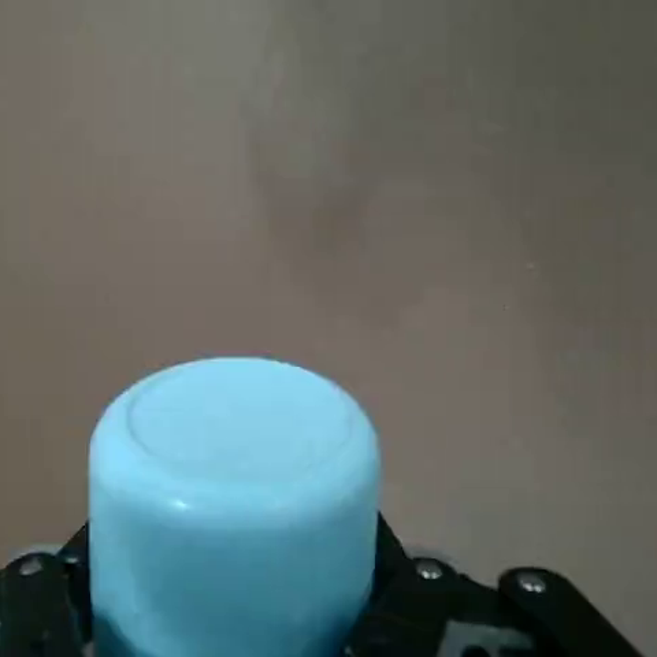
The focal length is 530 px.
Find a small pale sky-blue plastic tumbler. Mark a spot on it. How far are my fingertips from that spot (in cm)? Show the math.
Where the fingertips would meet: at (245, 508), depth ≈ 15.6 cm
Small pale sky-blue plastic tumbler: at (236, 466), depth ≈ 10.2 cm
Forward = object depth - fingertip depth = 10.2 - 15.6 = -5.4 cm
Right of the fingertips ≈ 0.1 cm
Down from the fingertips ≈ -2.6 cm
Total distance = sqrt(forward^2 + right^2 + down^2) = sqrt((-5.4)^2 + 0.1^2 + (-2.6)^2) = 6.0 cm
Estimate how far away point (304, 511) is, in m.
0.096
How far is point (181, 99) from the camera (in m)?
0.401
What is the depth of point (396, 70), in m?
0.362
